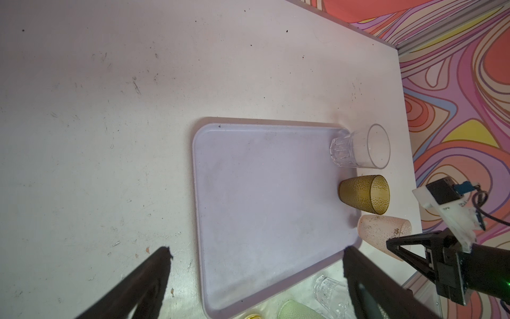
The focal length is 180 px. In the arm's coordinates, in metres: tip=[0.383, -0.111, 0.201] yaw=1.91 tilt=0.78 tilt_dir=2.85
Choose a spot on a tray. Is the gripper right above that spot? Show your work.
Tray: pixel (277, 225)
Spot straight below the gripper: (189, 211)
Offset right in the image ≈ 0.152 m
Offset up in the image ≈ -0.032 m
Image right, in the arm's axes = (cos(yaw), sin(yaw)) = (cos(1.91), sin(1.91)) = (-0.333, 0.943)
Image up, in the arm's axes = (-sin(yaw), cos(yaw)) = (-0.943, -0.333)
Move = offset right × image right + offset up × image up = 0.152 × (-0.333, 0.943) + (-0.032) × (-0.943, -0.333) = (-0.020, 0.154) m
New position = tip + move = (0.383, -0.111) + (-0.020, 0.154) = (0.363, 0.043) m
Distance to move = √((-0.020)² + 0.154²) = 0.155 m
Lined up (within 0.02 m)? 0.155 ≥ 0.02, so no
